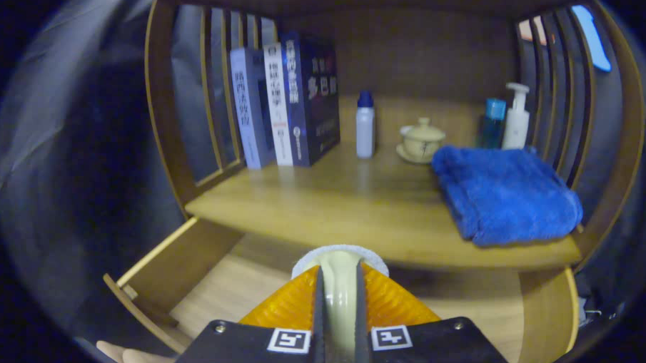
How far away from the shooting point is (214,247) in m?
0.350

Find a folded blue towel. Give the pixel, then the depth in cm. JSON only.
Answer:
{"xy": [502, 193], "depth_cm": 19.8}

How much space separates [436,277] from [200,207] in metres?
0.369

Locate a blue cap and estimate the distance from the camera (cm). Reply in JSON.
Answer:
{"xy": [365, 100], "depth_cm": 39.4}

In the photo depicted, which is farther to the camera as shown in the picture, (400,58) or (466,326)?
(400,58)

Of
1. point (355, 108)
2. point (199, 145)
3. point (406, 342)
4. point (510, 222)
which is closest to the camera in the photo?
point (406, 342)

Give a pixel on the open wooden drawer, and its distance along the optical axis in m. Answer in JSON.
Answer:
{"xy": [163, 274], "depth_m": 0.250}

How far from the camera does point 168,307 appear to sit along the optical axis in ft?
0.821

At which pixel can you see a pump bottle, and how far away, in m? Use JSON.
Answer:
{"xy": [515, 117], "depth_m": 0.298}

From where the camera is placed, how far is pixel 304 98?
0.362 m

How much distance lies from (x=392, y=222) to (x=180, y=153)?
30.7cm

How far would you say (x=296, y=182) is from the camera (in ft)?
1.227

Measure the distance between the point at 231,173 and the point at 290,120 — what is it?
0.503ft

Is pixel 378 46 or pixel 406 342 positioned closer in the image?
pixel 406 342

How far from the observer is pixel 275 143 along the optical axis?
1.394ft

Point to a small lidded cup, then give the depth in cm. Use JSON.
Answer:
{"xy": [422, 140], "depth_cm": 37.2}

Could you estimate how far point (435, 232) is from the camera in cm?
23.3

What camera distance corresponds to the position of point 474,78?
36.7 cm

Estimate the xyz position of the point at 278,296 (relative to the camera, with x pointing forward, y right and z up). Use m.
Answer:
(0.103, -0.024, -0.066)

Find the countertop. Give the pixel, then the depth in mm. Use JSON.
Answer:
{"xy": [335, 212], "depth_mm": 287}

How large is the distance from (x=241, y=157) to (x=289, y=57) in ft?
0.756

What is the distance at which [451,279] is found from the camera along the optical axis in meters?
0.280

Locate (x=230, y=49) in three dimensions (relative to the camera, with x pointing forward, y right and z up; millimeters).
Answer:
(330, -171, 268)
